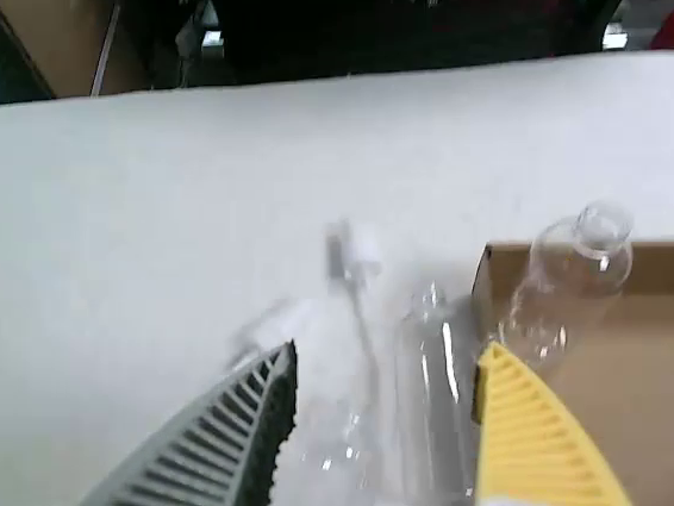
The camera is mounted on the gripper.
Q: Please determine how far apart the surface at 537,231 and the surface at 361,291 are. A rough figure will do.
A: That's roughly 0.12m.
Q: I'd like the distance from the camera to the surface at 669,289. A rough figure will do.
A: 0.31m, roughly.
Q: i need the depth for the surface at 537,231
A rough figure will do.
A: Approximately 0.35m.
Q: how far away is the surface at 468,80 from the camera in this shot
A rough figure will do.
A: The depth is 0.44m.
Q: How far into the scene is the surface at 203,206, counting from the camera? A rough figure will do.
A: Roughly 0.37m.
